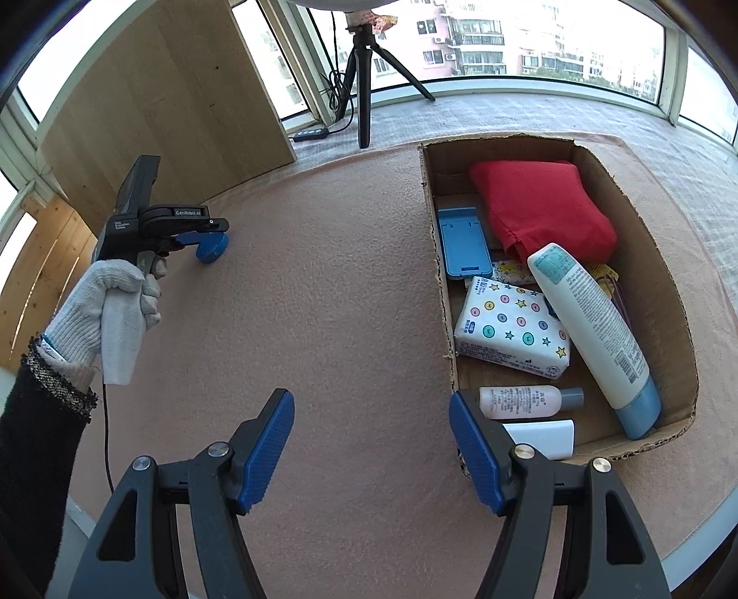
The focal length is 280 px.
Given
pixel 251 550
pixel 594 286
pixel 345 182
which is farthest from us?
pixel 345 182

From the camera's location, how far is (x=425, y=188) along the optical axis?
0.18 m

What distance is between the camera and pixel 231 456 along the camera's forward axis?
0.228 feet

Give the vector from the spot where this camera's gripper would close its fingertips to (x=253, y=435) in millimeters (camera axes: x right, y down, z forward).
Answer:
(-39, 1, -48)

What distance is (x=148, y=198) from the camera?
20.2 cm

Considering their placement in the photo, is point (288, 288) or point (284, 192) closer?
point (288, 288)

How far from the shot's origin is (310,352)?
0.738 feet

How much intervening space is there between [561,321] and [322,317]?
18.1 centimetres

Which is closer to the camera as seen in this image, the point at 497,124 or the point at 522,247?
the point at 522,247

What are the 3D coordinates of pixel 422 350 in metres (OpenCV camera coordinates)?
(0.038, 0.022, 0.202)

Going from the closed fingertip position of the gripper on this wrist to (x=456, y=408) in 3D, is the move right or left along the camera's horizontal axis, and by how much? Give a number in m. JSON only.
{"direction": "right", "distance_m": 0.033}

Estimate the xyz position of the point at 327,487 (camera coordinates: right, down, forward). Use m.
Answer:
(-0.030, 0.118, 0.174)

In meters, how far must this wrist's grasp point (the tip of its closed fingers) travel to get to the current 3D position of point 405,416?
0.07

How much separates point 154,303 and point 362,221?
231 mm

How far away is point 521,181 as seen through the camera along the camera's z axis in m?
0.18

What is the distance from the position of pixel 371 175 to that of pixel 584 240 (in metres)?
0.24

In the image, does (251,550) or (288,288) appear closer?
(251,550)

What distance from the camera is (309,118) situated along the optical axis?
421 millimetres

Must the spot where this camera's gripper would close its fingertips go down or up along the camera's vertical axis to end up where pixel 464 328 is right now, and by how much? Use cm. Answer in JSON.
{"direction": "up", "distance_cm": 3.1}

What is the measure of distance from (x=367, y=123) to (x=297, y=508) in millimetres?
441

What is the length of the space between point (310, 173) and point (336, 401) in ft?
0.98

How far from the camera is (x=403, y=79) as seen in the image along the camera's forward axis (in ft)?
1.26

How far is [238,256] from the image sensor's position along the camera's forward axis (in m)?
0.31

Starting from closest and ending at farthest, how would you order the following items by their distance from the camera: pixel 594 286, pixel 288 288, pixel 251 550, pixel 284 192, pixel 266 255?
1. pixel 594 286
2. pixel 251 550
3. pixel 288 288
4. pixel 266 255
5. pixel 284 192

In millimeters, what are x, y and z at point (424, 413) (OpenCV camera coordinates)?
(36, 63, 182)

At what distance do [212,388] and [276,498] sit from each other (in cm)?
12.1

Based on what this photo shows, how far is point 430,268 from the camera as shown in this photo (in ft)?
0.75
